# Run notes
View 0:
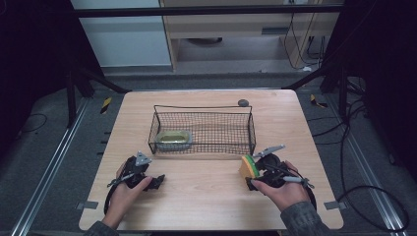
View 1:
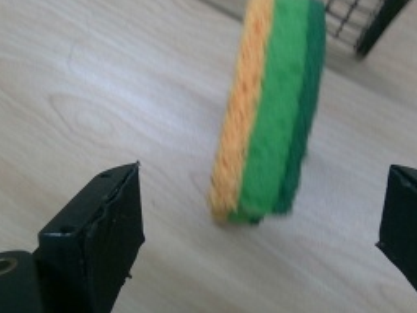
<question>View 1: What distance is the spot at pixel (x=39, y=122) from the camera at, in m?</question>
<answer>0.215 metres.</answer>
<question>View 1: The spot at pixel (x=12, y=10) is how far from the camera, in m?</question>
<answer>0.234 metres.</answer>
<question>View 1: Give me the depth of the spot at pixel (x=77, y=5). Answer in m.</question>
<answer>0.233 metres.</answer>
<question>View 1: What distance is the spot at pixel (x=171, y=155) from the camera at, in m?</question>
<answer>0.206 metres.</answer>
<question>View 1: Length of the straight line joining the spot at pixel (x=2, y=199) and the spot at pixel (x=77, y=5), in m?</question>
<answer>0.128 metres.</answer>
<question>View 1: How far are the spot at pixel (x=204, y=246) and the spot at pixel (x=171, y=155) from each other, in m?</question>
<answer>0.055 metres.</answer>
